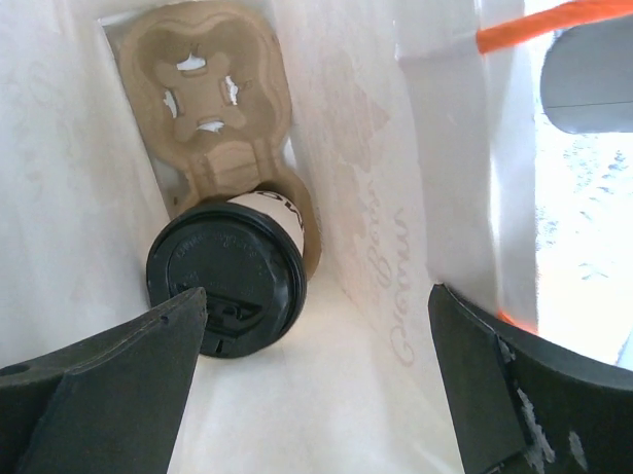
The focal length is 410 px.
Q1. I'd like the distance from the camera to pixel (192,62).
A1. 12.3 in

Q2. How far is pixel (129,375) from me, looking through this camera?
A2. 3.5 in

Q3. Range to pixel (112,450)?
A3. 3.3 in

